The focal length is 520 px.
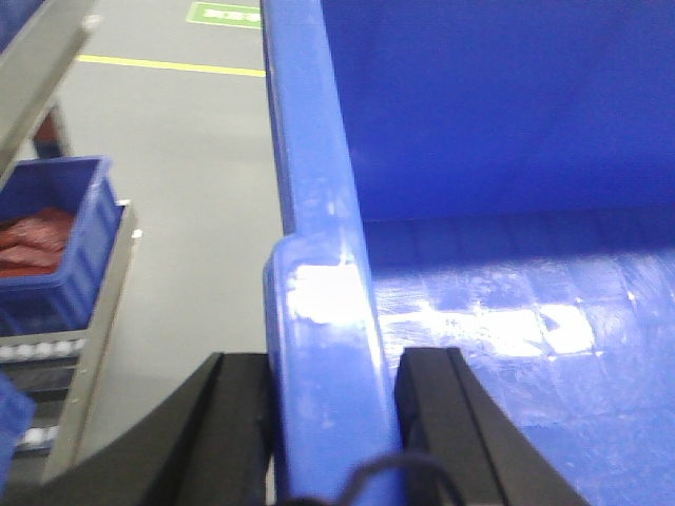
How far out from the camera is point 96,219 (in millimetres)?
1002

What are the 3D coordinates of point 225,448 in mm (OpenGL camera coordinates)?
(-16, -34, -82)

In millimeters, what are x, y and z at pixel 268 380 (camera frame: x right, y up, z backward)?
(-11, -29, -103)

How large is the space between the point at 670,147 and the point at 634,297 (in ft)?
0.357

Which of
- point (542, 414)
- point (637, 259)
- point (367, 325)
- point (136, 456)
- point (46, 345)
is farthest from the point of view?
point (46, 345)

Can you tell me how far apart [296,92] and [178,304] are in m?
0.962

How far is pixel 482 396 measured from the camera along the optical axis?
9.2 centimetres

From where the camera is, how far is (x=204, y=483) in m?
0.076

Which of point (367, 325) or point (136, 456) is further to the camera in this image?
point (367, 325)

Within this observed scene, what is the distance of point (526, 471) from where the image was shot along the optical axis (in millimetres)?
73

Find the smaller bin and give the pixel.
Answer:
[47, 238]

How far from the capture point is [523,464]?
0.245 ft

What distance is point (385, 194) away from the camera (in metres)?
0.284

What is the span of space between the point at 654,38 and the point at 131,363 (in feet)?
3.416

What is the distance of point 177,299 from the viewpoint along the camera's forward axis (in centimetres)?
104.2

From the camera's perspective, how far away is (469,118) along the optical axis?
0.834ft

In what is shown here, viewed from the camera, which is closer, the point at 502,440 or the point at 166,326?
the point at 502,440
